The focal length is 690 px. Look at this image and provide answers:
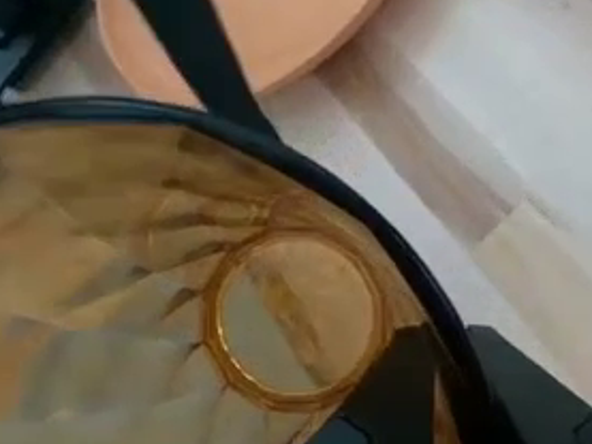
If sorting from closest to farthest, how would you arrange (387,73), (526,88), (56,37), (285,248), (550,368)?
(285,248)
(550,368)
(526,88)
(387,73)
(56,37)

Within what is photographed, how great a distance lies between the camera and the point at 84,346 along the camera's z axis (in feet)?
0.454

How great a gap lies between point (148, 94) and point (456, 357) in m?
0.399

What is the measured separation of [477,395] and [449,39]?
301mm

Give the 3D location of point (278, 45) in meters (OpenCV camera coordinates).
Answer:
(-0.009, -0.106, 0.424)

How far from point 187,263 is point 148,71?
1.166 feet

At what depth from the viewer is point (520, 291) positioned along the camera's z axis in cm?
30.1

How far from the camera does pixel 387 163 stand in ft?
1.180

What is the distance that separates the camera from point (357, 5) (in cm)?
36.6

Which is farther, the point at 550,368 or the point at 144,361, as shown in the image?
the point at 550,368

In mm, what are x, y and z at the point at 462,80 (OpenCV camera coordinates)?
(85, -72, 346)

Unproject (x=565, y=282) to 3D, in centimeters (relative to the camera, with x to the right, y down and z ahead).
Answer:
(11.7, 2.6, 29.1)

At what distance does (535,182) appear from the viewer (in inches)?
12.20

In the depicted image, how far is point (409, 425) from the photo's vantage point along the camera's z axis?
0.071m

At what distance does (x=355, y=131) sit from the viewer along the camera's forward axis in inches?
14.84

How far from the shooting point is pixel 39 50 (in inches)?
22.30

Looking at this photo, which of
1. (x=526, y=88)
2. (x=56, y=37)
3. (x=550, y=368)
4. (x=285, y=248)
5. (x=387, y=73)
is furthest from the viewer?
(x=56, y=37)

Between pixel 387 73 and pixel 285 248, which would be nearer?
pixel 285 248

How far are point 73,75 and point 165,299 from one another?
0.445 m

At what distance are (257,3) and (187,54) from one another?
14.22 inches

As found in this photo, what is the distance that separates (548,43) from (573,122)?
0.144 feet

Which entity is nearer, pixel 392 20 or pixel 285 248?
pixel 285 248

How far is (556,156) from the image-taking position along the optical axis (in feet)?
1.007
